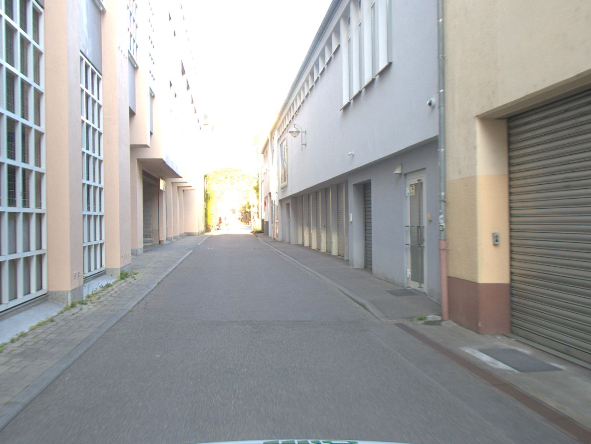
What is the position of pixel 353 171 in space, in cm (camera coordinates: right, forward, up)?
(165, 1698, 137)

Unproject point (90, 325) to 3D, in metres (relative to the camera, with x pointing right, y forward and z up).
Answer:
(-2.83, 8.16, -1.36)

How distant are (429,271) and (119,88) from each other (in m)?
8.19

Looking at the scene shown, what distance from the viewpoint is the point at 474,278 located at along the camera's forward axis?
8512mm

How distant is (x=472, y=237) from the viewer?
8.51 metres

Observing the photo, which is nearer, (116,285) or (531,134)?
(531,134)

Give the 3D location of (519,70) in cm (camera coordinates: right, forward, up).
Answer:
(264, 710, 170)

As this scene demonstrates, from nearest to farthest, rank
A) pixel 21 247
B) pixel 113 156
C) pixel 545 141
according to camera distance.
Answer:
1. pixel 545 141
2. pixel 21 247
3. pixel 113 156

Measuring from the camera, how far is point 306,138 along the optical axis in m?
25.6

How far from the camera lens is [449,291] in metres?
9.23

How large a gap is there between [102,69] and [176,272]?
5836 mm

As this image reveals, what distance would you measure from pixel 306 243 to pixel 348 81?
571 inches

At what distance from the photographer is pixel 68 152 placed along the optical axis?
9.46 metres

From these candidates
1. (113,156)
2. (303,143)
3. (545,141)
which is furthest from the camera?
(303,143)

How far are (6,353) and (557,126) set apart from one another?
671 cm

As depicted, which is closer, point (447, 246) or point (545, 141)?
point (545, 141)

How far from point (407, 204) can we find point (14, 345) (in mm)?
8089

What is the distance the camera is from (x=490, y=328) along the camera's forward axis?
8216mm

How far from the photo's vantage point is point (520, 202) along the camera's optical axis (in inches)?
308

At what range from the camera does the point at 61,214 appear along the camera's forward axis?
9439 millimetres

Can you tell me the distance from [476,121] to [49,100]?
652 cm

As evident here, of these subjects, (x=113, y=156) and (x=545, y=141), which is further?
(x=113, y=156)

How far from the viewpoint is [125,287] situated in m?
12.5
